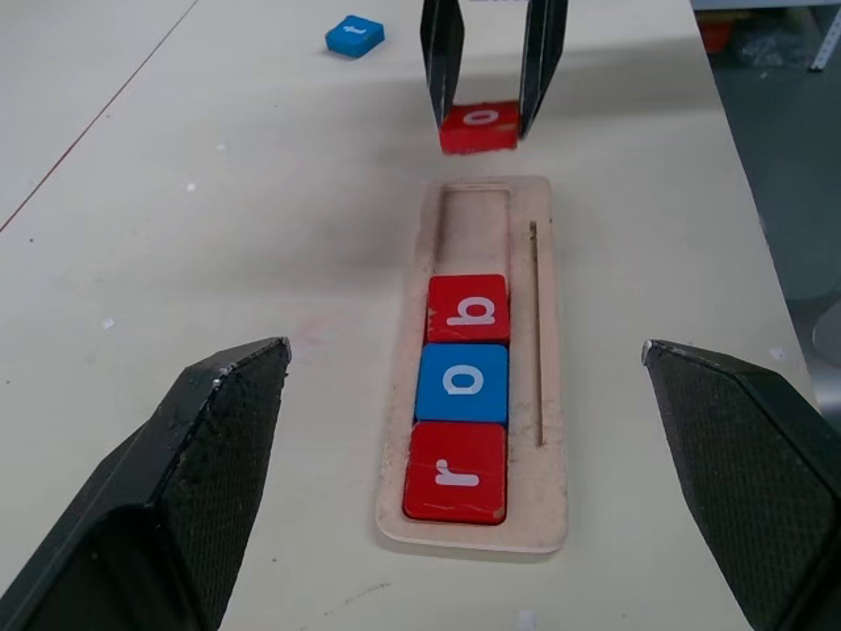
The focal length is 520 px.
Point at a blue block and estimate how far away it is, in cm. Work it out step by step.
Pixel: (356, 34)
Edge pixels: (332, 29), (377, 44)
Span in the image = √((377 - 332)² + (44 - 29)²) = 47 px
Real span ≈ 3.2 cm
Depth = focal length × real span / span in the image = 520 × 3.2 / 47 = 35.4 cm
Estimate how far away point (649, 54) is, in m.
0.309
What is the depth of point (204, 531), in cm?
6.6
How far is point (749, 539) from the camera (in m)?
0.069
